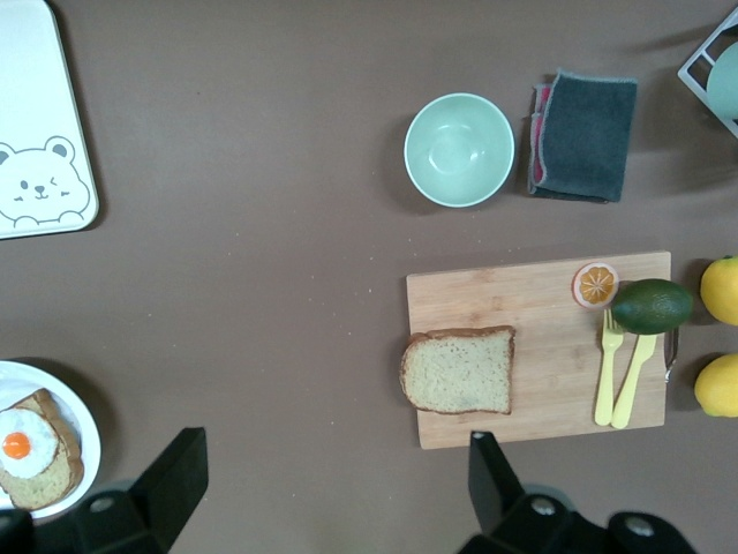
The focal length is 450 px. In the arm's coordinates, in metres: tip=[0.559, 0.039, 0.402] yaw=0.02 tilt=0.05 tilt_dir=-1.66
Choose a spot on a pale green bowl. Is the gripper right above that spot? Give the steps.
Pale green bowl: pixel (459, 143)
Spot straight below the gripper: (362, 271)
Offset right in the picture: about 0.116 m
Offset up in the picture: about 0.154 m
Picture right, in the arm's axes = (cos(yaw), sin(yaw)) = (cos(0.02), sin(0.02)) = (1.000, 0.020)
Picture up, in the arm's axes = (-sin(yaw), cos(yaw)) = (-0.020, 1.000)
Move = offset right * picture right + offset up * picture up = 0.116 * (1.000, 0.020) + 0.154 * (-0.020, 1.000) = (0.113, 0.156) m
New position = tip + move = (0.559, 0.039) + (0.113, 0.156) = (0.672, 0.195) m
Distance to move = sqrt(0.113^2 + 0.156^2) = 0.193 m
Lined up (within 0.02 m)? 0.193 >= 0.02, so no
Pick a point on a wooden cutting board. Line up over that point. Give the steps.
Wooden cutting board: pixel (526, 297)
Spot straight below the gripper: (362, 271)
Offset right in the picture: about 0.206 m
Offset up in the picture: about -0.032 m
Picture right, in the arm's axes = (cos(yaw), sin(yaw)) = (cos(0.02), sin(0.02)) = (1.000, 0.020)
Picture up, in the arm's axes = (-sin(yaw), cos(yaw)) = (-0.020, 1.000)
Move = offset right * picture right + offset up * picture up = 0.206 * (1.000, 0.020) + (-0.032) * (-0.020, 1.000) = (0.207, -0.028) m
New position = tip + move = (0.559, 0.039) + (0.207, -0.028) = (0.766, 0.011) m
Distance to move = sqrt(0.207^2 + (-0.028)^2) = 0.209 m
Lined up to begin with (within 0.02 m)? 0.209 >= 0.02, so no
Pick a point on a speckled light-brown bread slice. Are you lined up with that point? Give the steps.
Speckled light-brown bread slice: pixel (457, 369)
Spot straight below the gripper: (362, 271)
Offset right in the picture: about 0.119 m
Offset up in the picture: about -0.121 m
Picture right, in the arm's axes = (cos(yaw), sin(yaw)) = (cos(0.02), sin(0.02)) = (1.000, 0.020)
Picture up, in the arm's axes = (-sin(yaw), cos(yaw)) = (-0.020, 1.000)
Move = offset right * picture right + offset up * picture up = 0.119 * (1.000, 0.020) + (-0.121) * (-0.020, 1.000) = (0.121, -0.119) m
New position = tip + move = (0.559, 0.039) + (0.121, -0.119) = (0.680, -0.080) m
Distance to move = sqrt(0.121^2 + (-0.119)^2) = 0.170 m
Lined up (within 0.02 m)? 0.170 >= 0.02, so no
